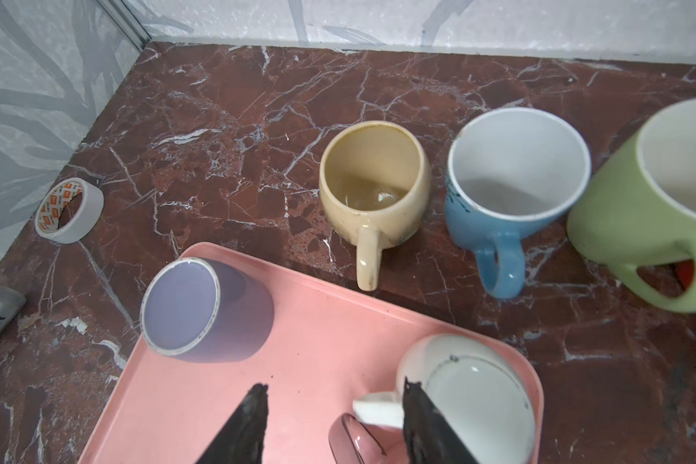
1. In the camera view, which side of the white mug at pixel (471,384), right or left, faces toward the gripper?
left
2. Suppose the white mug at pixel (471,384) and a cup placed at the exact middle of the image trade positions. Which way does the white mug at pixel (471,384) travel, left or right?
left
